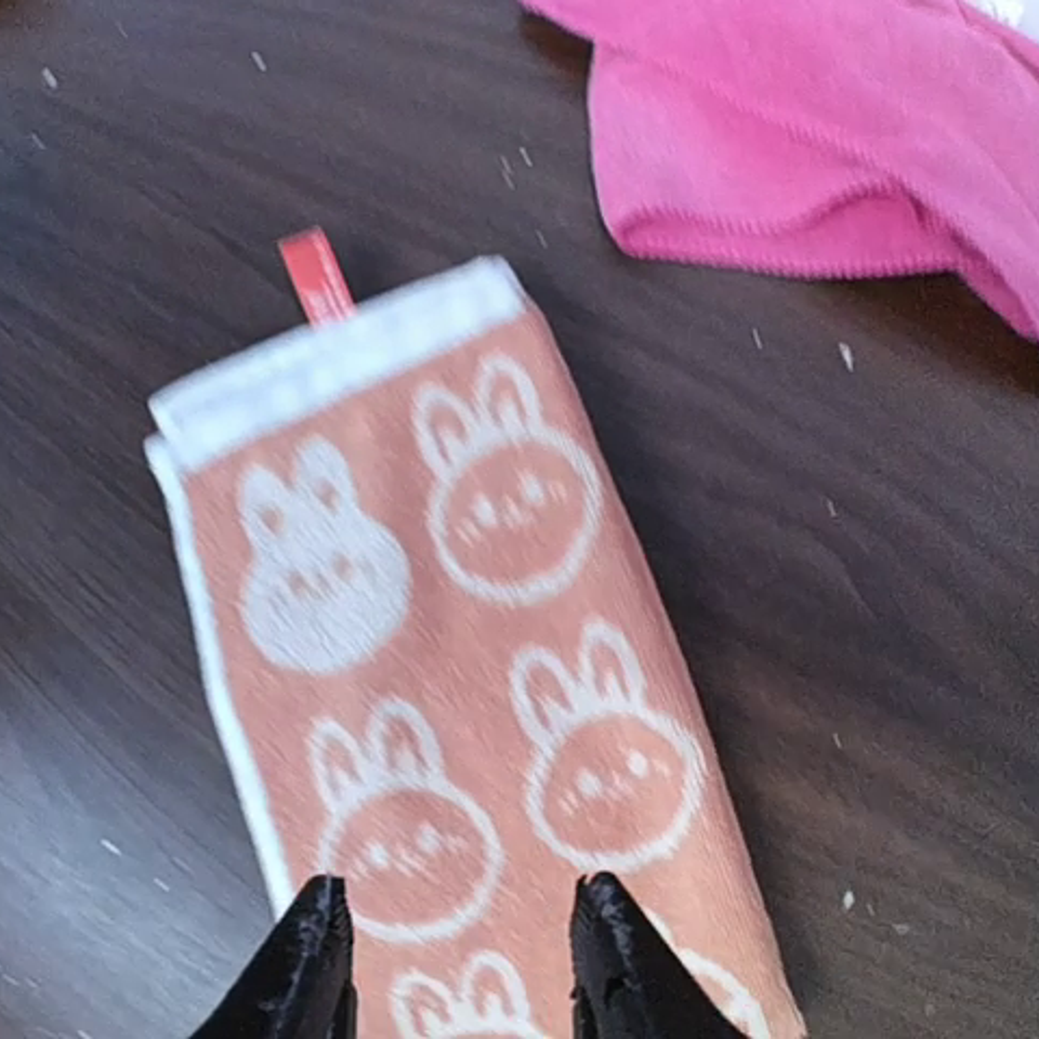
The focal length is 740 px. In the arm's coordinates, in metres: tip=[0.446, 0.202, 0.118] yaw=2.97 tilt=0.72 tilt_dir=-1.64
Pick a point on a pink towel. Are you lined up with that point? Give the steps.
Pink towel: pixel (821, 139)
Spot straight below the gripper: (496, 827)
Gap right in the picture: about 0.120 m
Gap up in the picture: about 0.204 m
Picture right, in the arm's axes = (cos(yaw), sin(yaw)) = (cos(2.97), sin(2.97)) = (-0.985, 0.171)
Picture up, in the arm's axes = (-sin(yaw), cos(yaw)) = (-0.171, -0.985)
Move = gap right * picture right + gap up * picture up = 0.120 * (-0.985, 0.171) + 0.204 * (-0.171, -0.985) = (-0.153, -0.180) m
Target = tip + move = (0.446, 0.202) + (-0.153, -0.180) = (0.293, 0.022) m
Distance to move = sqrt((-0.153)^2 + (-0.180)^2) = 0.236 m
Lined up (within 0.02 m)? 0.236 >= 0.02, so no
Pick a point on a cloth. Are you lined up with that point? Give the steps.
Cloth: pixel (455, 704)
Spot straight below the gripper: (496, 827)
Gap right in the picture: about -0.010 m
Gap up in the picture: about 0.034 m
Picture right, in the arm's axes = (cos(yaw), sin(yaw)) = (cos(2.97), sin(2.97)) = (-0.985, 0.171)
Picture up, in the arm's axes = (-sin(yaw), cos(yaw)) = (-0.171, -0.985)
Move = gap right * picture right + gap up * picture up = -0.010 * (-0.985, 0.171) + 0.034 * (-0.171, -0.985) = (0.004, -0.035) m
Target = tip + move = (0.446, 0.202) + (0.004, -0.035) = (0.450, 0.167) m
Distance to move = sqrt(0.004^2 + (-0.035)^2) = 0.035 m
Lined up (within 0.02 m)? 0.035 >= 0.02, so no
